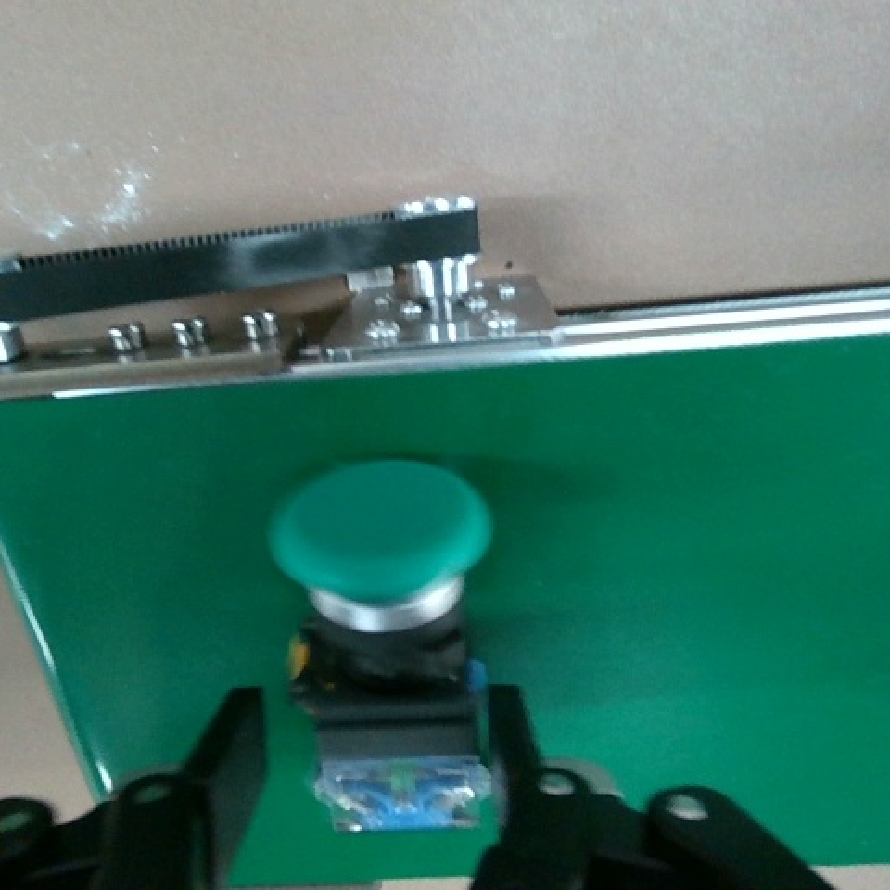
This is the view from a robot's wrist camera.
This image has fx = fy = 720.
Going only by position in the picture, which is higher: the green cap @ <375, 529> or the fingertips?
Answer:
In the picture, the green cap @ <375, 529> appears higher than the fingertips.
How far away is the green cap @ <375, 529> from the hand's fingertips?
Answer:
It's 5.3 centimetres.
